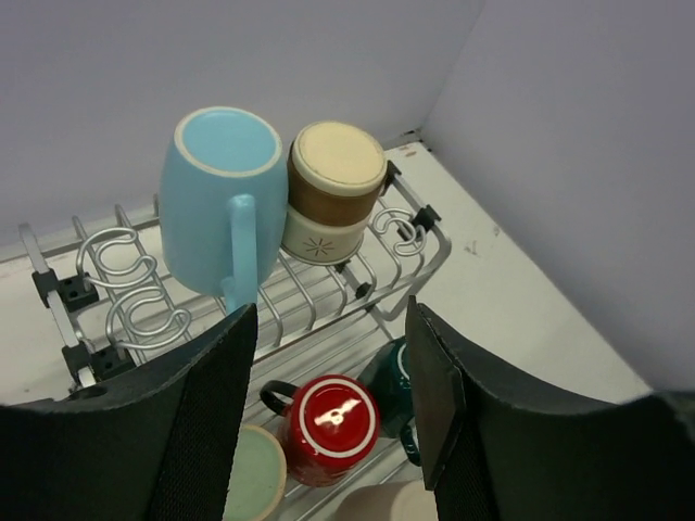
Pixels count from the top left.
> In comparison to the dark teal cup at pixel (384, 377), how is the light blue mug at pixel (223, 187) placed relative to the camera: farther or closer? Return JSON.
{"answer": "closer"}
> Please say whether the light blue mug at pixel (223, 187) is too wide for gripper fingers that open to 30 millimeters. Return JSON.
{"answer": true}
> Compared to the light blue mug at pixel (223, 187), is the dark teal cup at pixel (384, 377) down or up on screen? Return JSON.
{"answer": "down"}
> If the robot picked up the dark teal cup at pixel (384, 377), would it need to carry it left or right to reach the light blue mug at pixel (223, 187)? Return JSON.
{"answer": "left"}
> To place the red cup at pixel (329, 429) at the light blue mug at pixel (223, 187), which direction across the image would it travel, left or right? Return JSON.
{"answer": "left"}
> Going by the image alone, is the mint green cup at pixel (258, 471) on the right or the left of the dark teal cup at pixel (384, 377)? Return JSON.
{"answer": "left"}
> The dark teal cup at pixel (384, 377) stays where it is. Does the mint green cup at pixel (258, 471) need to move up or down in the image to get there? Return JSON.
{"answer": "up"}
